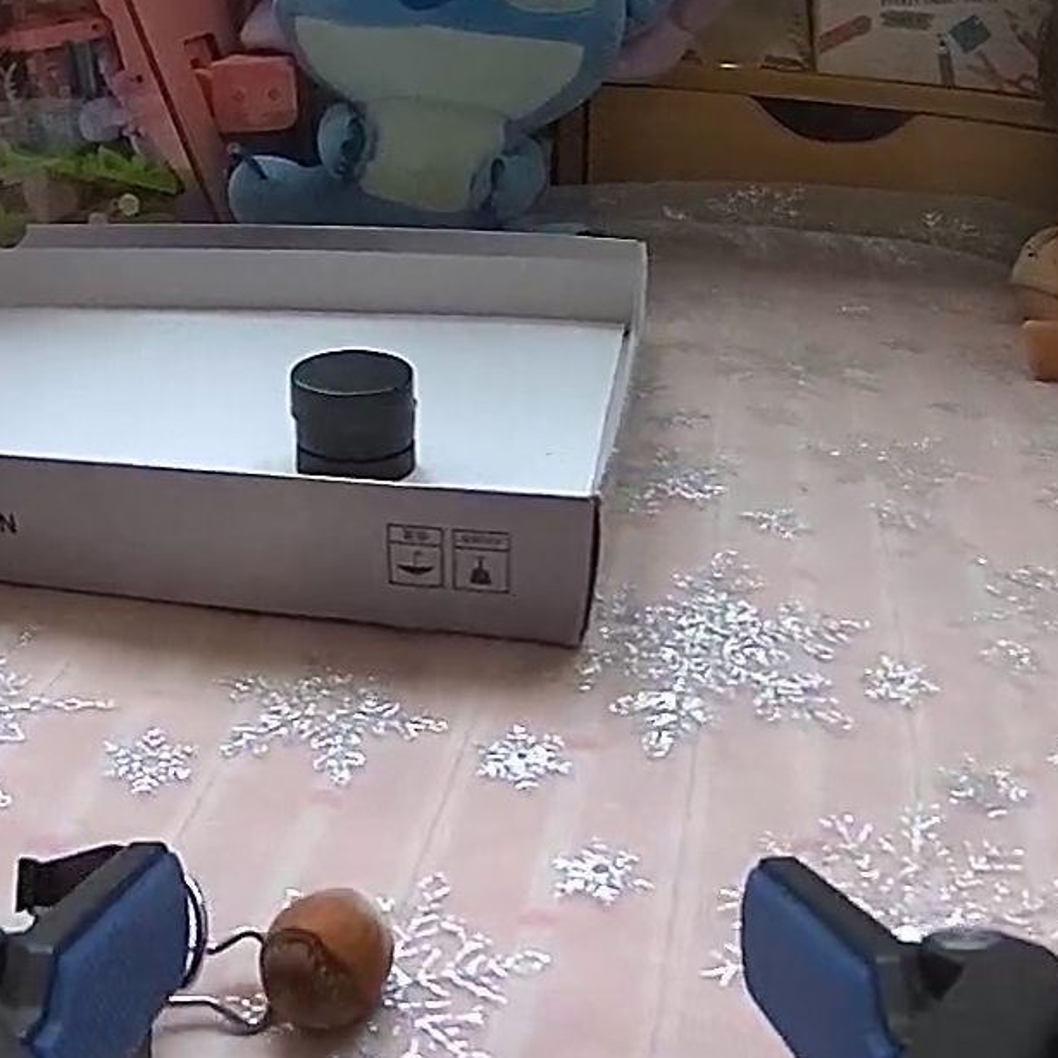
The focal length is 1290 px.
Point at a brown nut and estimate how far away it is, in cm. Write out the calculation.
Pixel: (329, 957)
Endpoints: (263, 934), (384, 992)
Apparent span = √((384 - 263)² + (992 - 934)²) = 134 px
Real span ≈ 2.0 cm
Depth = focal length · real span / apparent span = 1290 · 2.0 / 134 = 19.3 cm
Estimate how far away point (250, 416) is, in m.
0.392
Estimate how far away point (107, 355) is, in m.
0.444
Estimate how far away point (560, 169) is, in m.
0.604
